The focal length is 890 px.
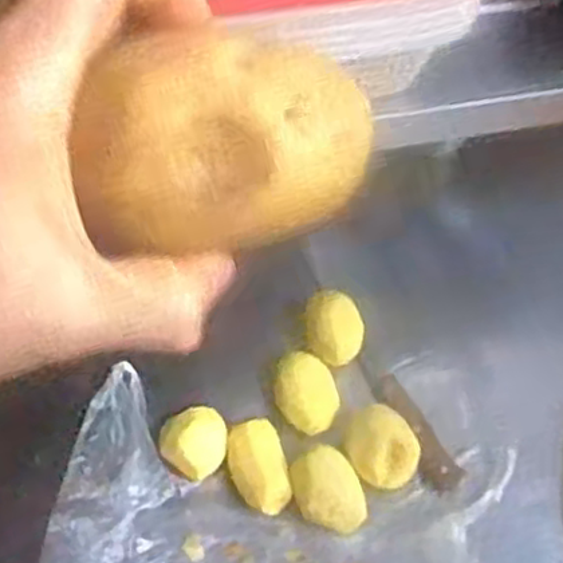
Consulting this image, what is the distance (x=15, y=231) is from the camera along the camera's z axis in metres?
0.207

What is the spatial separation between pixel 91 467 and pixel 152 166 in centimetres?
60.9

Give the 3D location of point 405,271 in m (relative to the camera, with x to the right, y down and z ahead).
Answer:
(0.133, -0.011, 0.983)

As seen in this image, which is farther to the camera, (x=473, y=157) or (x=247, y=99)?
(x=473, y=157)

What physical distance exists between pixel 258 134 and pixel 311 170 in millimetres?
18

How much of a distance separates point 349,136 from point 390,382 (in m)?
0.661

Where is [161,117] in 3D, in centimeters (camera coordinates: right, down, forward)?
(-3.0, -4.1, 21.9)

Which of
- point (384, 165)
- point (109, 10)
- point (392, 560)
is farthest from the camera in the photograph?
point (384, 165)

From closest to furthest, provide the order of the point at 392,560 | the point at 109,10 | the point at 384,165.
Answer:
the point at 109,10, the point at 392,560, the point at 384,165

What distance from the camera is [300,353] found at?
86.7 centimetres

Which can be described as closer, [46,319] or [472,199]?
[46,319]

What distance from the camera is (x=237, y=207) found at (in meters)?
0.225

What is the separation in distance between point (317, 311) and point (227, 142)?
0.654 m

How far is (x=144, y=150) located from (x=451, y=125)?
2.665 feet

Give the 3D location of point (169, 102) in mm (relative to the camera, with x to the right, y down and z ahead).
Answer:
(-28, -44, 219)

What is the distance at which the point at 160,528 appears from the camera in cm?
78.1

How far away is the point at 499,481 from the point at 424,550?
0.115 metres

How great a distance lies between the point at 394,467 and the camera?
823 millimetres

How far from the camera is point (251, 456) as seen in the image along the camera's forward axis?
2.611ft

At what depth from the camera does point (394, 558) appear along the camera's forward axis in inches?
30.53

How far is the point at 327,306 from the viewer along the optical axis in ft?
2.838

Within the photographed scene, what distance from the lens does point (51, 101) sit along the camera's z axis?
7.98 inches

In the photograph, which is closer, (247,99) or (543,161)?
(247,99)
